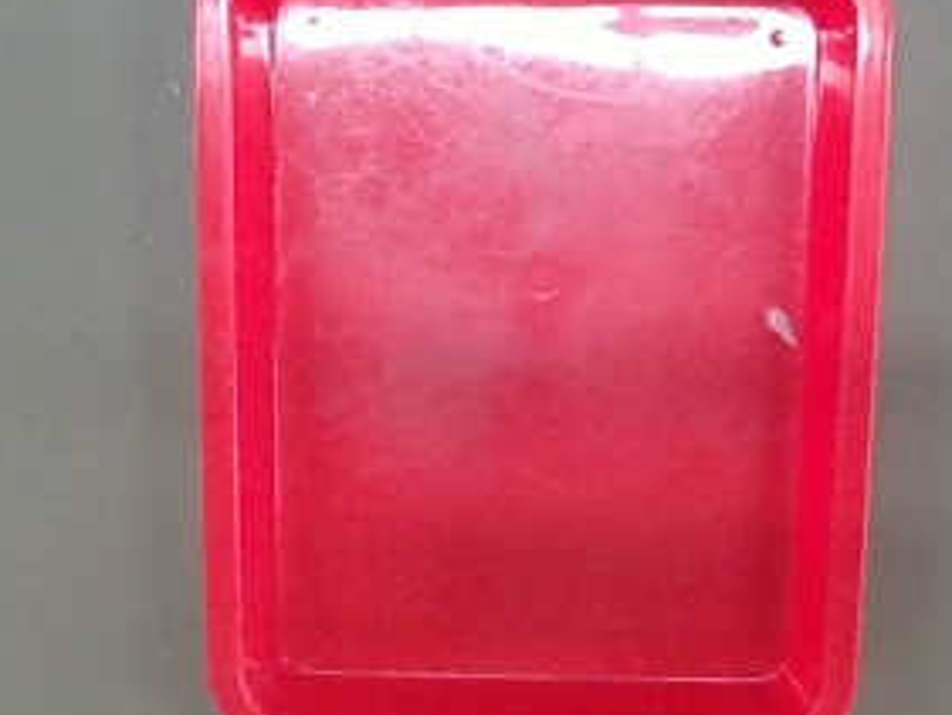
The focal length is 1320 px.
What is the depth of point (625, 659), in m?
0.56
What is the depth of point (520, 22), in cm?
52.4
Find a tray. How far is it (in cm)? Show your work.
Pixel: (543, 337)
Edge pixels: (203, 336), (877, 346)
Span in the image = √((877 − 203)² + (346 − 336)²) = 674 px
Real span ≈ 26.4 cm
Distance from the camera = focal length × real span / span in the image = 1320 × 26.4 / 674 = 51.7 cm
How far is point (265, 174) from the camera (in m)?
0.53
